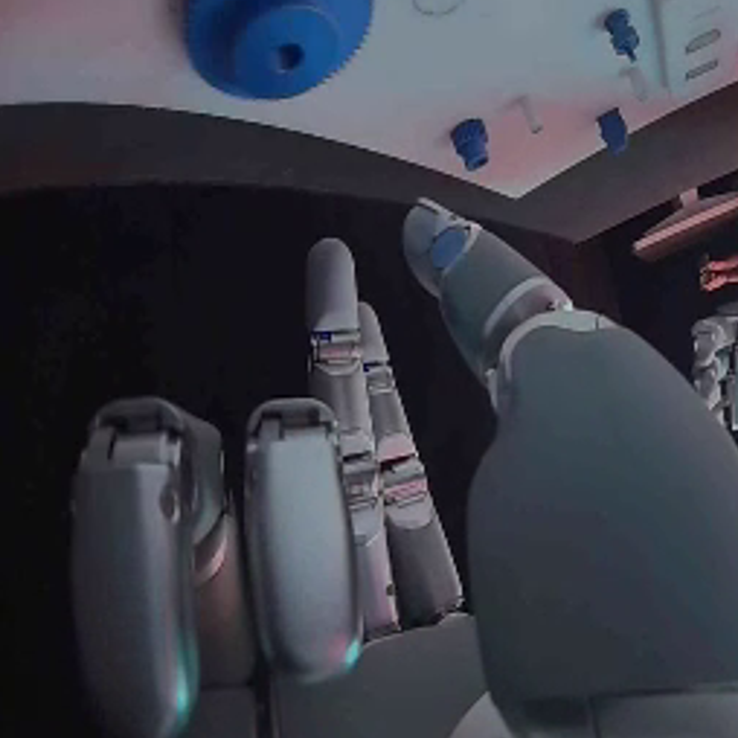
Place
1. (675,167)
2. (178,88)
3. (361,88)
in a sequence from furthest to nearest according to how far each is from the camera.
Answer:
(675,167) → (361,88) → (178,88)

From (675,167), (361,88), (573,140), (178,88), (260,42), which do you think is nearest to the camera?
(260,42)

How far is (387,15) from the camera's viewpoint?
0.13m

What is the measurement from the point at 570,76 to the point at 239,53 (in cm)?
18.7

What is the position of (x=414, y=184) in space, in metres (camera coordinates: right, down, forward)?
(0.031, -0.113, 0.288)

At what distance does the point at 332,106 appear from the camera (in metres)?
0.17

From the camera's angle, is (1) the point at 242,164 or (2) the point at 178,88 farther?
(1) the point at 242,164

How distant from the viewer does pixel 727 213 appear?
1.11 m

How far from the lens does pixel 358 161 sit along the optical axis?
0.772 feet

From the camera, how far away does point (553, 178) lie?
1.125 ft

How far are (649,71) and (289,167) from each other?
0.23 m

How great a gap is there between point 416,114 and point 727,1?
0.586 feet

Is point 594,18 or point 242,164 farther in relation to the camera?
point 242,164

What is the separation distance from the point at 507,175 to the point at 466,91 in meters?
0.14

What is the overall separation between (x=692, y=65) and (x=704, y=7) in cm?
6.0

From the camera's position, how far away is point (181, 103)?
0.460 feet

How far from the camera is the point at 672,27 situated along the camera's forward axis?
0.14 meters

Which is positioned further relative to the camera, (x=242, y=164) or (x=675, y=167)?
(x=675, y=167)

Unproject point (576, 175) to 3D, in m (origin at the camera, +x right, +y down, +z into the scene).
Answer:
(0.206, -0.165, 0.349)

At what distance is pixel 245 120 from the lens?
16.6cm

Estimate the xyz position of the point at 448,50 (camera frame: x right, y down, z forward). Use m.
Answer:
(0.030, -0.117, 0.156)

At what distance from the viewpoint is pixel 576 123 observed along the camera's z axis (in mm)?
242

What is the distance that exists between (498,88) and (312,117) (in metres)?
0.10
